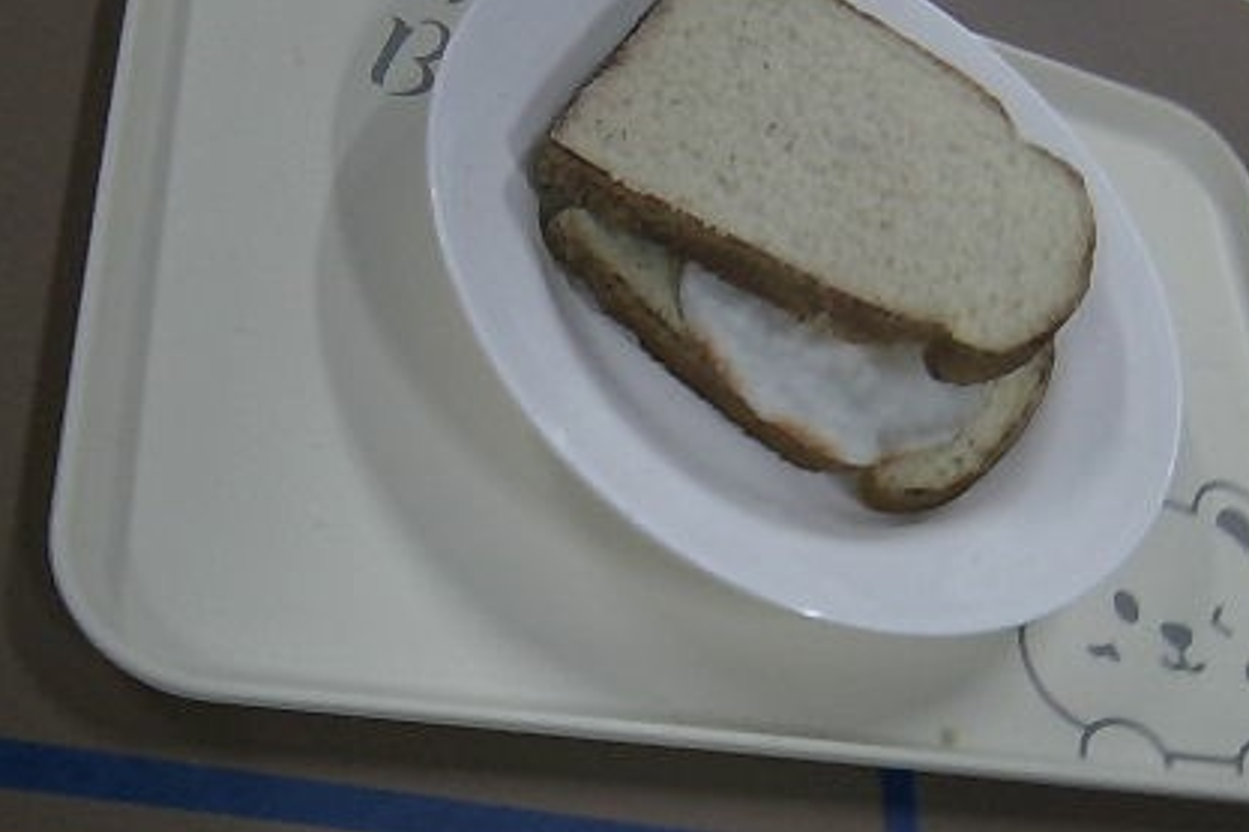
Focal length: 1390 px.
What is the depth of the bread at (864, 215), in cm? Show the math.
Physical span ≈ 13.4 cm
Edge pixels: (614, 52), (1050, 337)
Span in the image = sqrt((1050 - 614)^2 + (337 - 52)^2) = 521 px
Depth = focal length * physical span / span in the image = 1390 * 13.4 / 521 = 35.8 cm
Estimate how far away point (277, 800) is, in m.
0.29
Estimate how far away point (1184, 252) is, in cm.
48.3
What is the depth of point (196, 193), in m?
0.34
